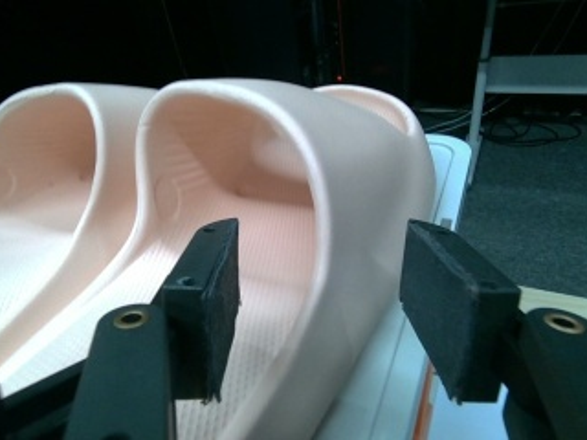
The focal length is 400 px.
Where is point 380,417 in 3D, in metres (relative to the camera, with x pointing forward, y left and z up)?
(0.117, -0.026, -0.058)

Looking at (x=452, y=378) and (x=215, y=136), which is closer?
(x=452, y=378)

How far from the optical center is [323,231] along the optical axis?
11.0 cm

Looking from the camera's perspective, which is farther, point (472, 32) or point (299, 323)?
point (472, 32)

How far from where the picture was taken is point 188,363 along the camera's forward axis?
72mm

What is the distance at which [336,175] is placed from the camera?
115 millimetres

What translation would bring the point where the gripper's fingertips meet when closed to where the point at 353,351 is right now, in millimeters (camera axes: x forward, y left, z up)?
(13, -13, -35)

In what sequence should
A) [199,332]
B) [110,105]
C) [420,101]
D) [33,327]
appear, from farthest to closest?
[420,101] > [110,105] > [33,327] > [199,332]

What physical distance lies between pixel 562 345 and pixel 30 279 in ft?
0.546

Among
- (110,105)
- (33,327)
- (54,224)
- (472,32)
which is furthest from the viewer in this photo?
(472,32)

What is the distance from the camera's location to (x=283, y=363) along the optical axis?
0.336ft

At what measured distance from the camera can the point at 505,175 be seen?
5.412ft

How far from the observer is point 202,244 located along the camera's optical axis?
8.5 cm

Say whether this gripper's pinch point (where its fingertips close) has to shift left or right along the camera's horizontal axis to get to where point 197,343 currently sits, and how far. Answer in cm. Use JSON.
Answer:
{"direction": "left", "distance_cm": 2.3}

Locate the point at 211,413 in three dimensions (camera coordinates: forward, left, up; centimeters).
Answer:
(9.0, 1.9, -4.4)

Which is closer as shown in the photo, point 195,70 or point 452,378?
point 452,378

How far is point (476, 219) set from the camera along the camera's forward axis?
1469mm

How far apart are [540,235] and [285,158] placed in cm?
141.7

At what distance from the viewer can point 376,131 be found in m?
0.154

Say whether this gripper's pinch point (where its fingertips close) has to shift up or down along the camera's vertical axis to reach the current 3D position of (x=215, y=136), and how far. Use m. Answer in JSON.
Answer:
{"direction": "up", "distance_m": 0.044}

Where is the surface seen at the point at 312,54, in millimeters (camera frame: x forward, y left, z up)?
(1630, -78, 679)

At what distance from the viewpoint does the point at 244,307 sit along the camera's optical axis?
0.404ft

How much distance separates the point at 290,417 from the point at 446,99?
2171mm

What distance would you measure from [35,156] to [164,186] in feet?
0.332

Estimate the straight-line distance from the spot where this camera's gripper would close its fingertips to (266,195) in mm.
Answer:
84

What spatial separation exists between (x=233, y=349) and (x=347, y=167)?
0.062 m

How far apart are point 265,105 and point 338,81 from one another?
77.32 inches
